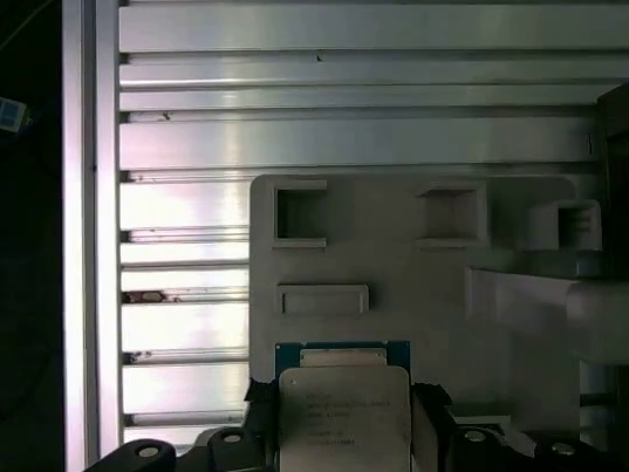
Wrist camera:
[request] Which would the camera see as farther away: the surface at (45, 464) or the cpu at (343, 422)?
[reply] The surface at (45, 464).
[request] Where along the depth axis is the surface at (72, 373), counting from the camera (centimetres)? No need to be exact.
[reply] 30 cm.
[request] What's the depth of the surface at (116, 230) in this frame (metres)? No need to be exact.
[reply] 0.30 m.
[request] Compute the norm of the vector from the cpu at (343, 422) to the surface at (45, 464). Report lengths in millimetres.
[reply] 1235 mm.
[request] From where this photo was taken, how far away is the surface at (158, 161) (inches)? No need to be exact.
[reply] 12 in.
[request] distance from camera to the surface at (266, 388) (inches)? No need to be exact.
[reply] 6 in.
